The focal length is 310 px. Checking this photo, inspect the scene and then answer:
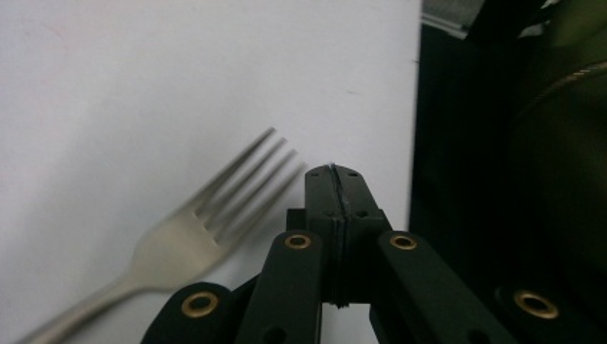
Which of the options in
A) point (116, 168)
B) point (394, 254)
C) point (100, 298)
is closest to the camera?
point (394, 254)

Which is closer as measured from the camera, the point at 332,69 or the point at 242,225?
the point at 242,225

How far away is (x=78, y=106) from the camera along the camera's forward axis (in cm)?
12.0

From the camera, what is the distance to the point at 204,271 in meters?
0.100

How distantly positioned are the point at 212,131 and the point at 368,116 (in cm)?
7.0

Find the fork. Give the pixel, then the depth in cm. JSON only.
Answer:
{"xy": [178, 240], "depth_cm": 10.3}

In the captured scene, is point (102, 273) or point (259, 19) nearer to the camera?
point (102, 273)

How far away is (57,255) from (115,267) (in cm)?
1.8

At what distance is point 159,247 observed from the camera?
101mm

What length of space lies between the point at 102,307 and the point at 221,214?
43 millimetres

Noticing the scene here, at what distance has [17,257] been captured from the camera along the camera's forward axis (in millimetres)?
95

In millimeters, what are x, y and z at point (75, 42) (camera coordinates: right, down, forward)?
(-98, -56, 133)

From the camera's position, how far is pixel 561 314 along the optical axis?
51 mm

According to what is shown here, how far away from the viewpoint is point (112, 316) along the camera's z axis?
90 millimetres

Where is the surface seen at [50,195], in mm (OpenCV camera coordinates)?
(-85, 8, 104)

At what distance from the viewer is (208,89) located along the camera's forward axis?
13.4cm

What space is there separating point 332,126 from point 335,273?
76 mm

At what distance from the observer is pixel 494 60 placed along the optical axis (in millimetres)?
288
